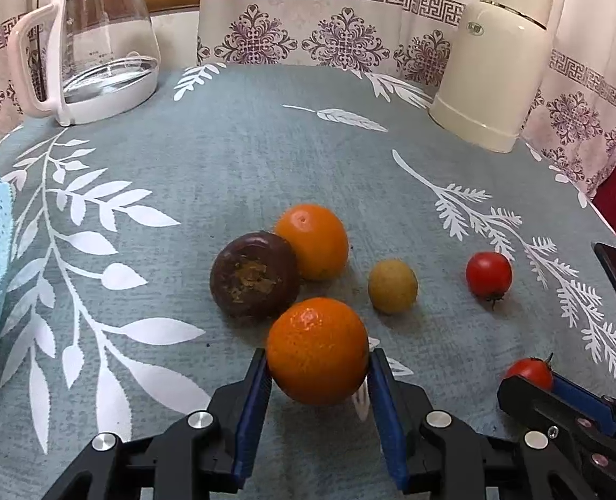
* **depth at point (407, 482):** 60 mm.
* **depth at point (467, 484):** 50 mm.
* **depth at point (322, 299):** 118 mm.
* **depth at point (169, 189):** 217 mm.
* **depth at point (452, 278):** 188 mm.
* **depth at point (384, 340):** 154 mm.
